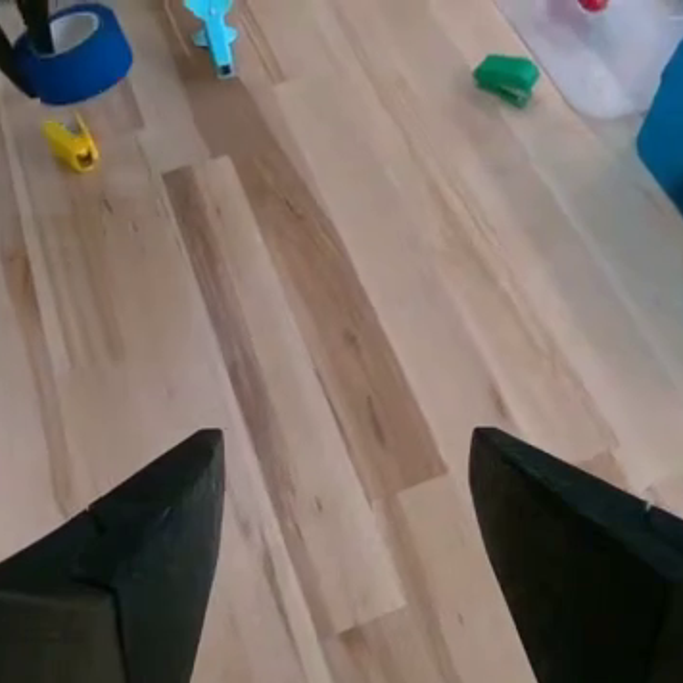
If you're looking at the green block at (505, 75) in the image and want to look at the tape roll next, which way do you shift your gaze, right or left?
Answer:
left
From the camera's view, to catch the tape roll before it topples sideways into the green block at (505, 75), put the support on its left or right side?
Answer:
right
